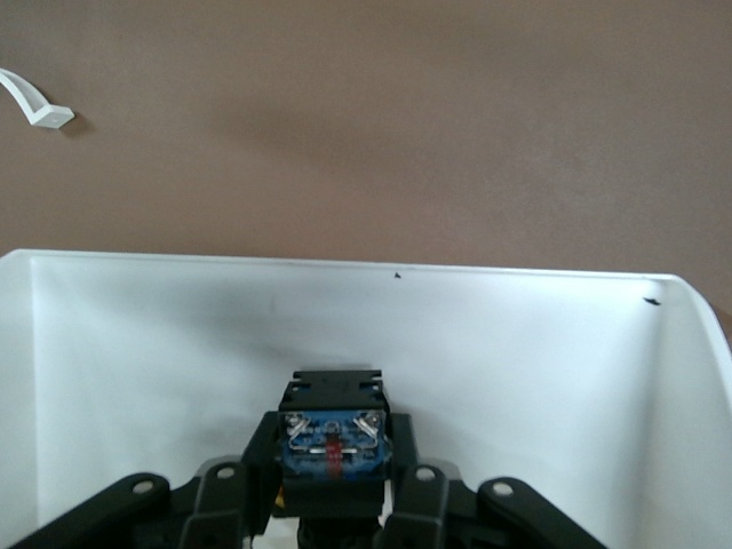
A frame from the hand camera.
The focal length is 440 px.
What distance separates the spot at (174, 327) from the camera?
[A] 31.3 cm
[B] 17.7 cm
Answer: B
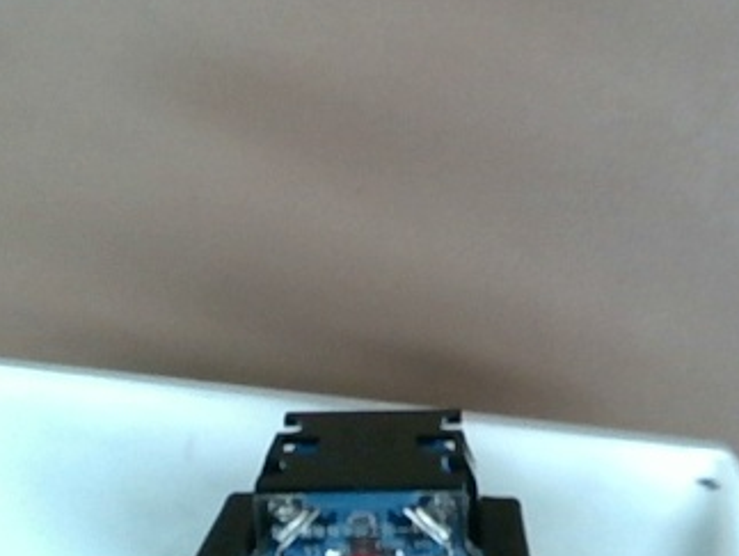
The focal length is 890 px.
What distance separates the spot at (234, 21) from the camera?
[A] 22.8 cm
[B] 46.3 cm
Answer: B
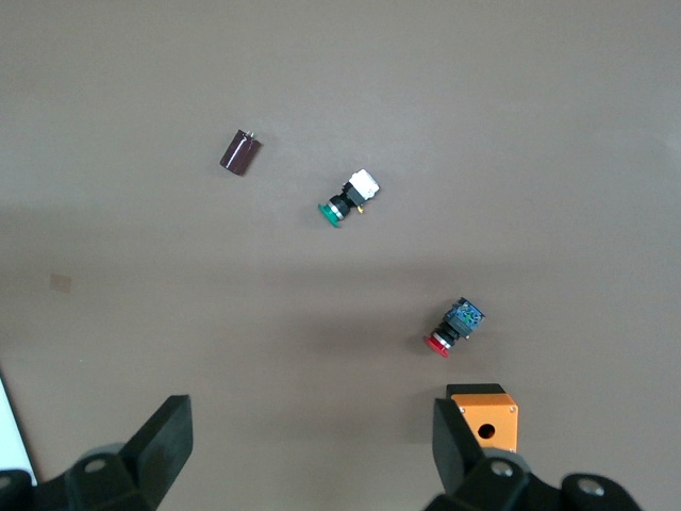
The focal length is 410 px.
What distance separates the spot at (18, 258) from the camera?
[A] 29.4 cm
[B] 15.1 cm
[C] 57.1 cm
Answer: C
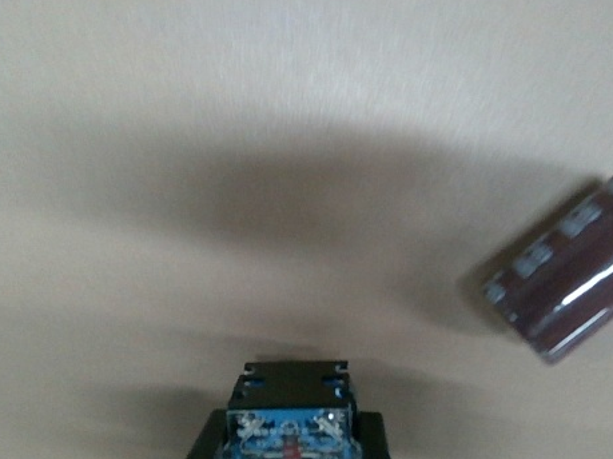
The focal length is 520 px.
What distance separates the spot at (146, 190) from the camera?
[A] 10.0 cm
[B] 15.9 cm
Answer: B
